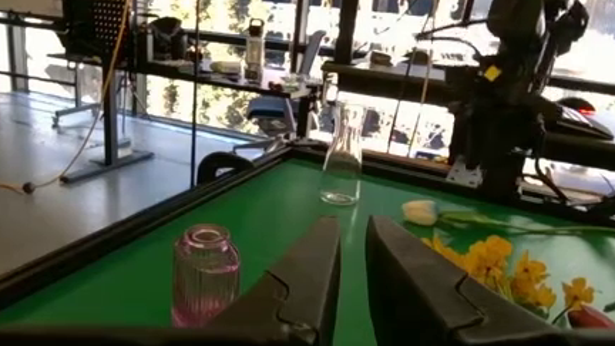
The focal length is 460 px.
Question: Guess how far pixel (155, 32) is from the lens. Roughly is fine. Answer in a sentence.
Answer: In camera coordinates, pixel (155, 32) has a depth of 2.41 m.

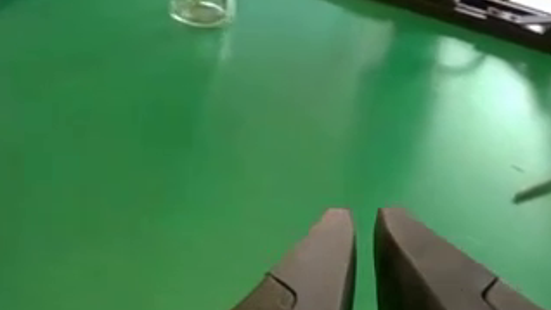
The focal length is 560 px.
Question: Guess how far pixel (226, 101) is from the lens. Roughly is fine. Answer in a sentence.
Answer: In camera coordinates, pixel (226, 101) has a depth of 0.43 m.

